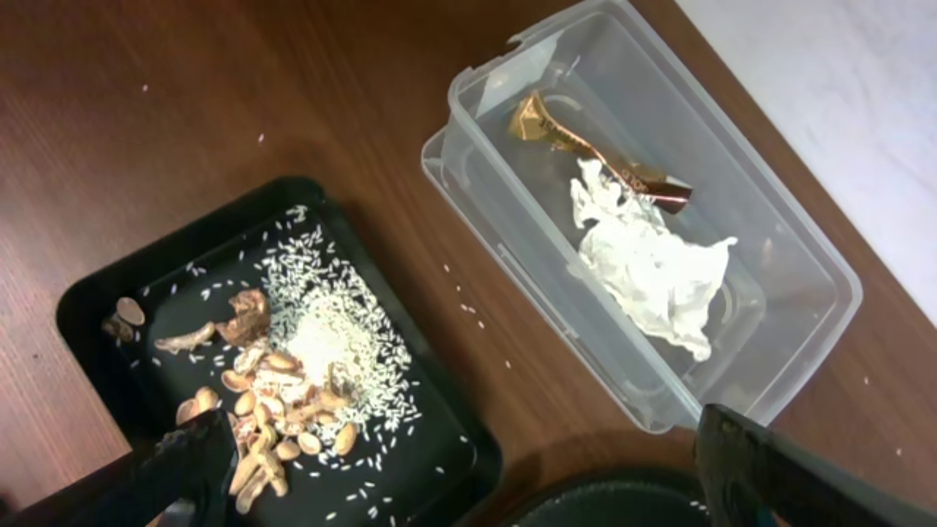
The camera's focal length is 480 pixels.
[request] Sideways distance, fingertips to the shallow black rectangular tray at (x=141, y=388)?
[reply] 22.8 cm left
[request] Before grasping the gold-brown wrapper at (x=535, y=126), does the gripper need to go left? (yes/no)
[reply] No
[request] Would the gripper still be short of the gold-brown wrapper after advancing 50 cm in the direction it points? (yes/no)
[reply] No
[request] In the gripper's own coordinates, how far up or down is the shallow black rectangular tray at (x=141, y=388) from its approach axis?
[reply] 14.8 cm down
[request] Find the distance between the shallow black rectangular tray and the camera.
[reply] Around 32.7 cm
